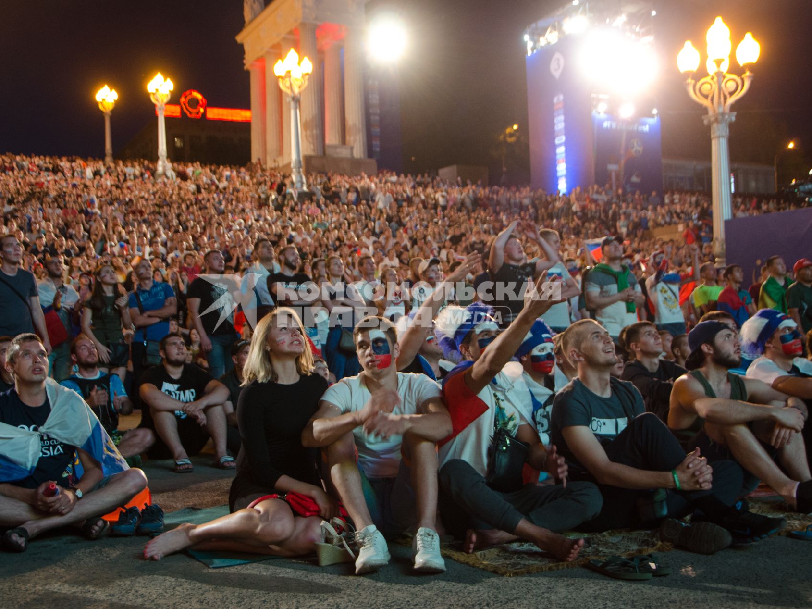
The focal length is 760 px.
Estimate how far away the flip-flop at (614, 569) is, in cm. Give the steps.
Opposite edges: (589, 560), (651, 577)
Actual span ≈ 28.0 cm
Apparent span = √((651 - 589)² + (577 - 560)²) = 64 px
Distance from the camera = focal length × actual span / apparent span = 760 × 28.0 / 64 = 332.5 cm
